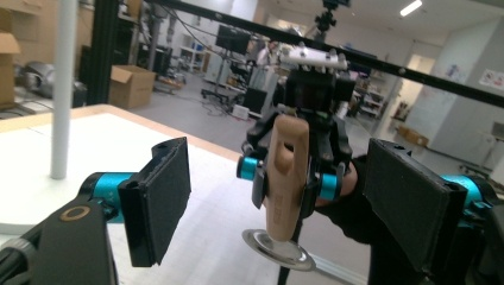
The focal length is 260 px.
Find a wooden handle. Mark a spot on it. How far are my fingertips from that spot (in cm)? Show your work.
Where the fingertips would meet: pixel (274, 159), depth ~ 11.4 cm
Wooden handle: pixel (288, 162), depth ~ 13.3 cm
Forward = object depth - fingertip depth = 13.3 - 11.4 = 1.9 cm
Right of the fingertips ~ 0.9 cm
Down from the fingertips ~ 0.3 cm
Total distance = sqrt(forward**2 + right**2 + down**2) = sqrt(1.9**2 + 0.9**2 + 0.3**2) = 2.1 cm
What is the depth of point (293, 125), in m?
0.12
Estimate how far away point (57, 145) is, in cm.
34.0
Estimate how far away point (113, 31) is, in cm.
128.5
